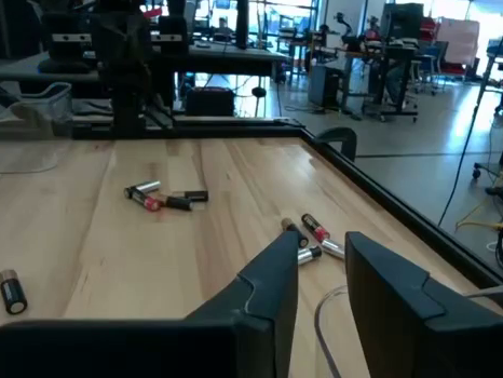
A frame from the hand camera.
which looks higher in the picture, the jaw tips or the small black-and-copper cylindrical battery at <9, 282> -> the jaw tips
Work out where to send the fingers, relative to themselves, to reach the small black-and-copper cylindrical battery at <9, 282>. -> left by 24.1 centimetres, down by 12.3 centimetres, forward by 14.8 centimetres
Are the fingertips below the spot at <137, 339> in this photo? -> no
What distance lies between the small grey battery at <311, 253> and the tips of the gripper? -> 27.4 centimetres
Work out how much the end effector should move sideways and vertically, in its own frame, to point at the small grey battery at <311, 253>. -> right by 1.8 centimetres, down by 14.5 centimetres
